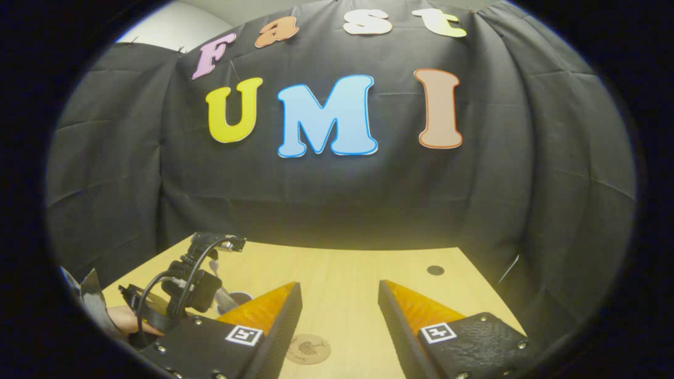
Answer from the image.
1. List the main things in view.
Colourful letters, black curtain, wooden table, gripper jaws
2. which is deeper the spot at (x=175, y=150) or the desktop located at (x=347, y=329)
the spot at (x=175, y=150)
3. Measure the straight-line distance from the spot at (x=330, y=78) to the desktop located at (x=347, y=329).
81.5 centimeters
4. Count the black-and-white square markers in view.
There are two black-and-white square markers.
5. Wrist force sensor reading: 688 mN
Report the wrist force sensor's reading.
688 mN
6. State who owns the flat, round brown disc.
Can't tell from the photo
